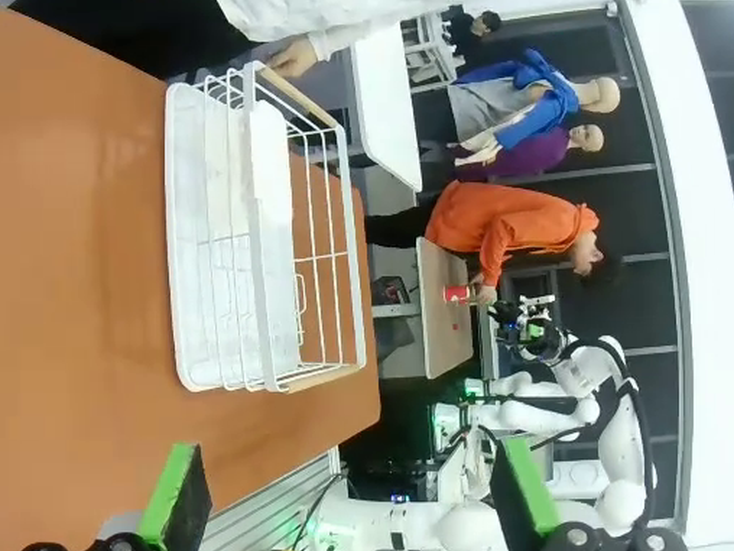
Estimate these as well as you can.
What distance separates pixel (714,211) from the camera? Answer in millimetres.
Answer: about 3937 millimetres
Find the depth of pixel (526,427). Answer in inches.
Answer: about 78.9 inches
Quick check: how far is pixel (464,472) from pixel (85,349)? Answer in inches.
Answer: about 89.1 inches
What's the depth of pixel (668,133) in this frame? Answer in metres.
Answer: about 4.080 metres
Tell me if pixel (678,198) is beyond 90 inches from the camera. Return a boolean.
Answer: true
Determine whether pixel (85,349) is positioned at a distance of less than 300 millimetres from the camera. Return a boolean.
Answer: false
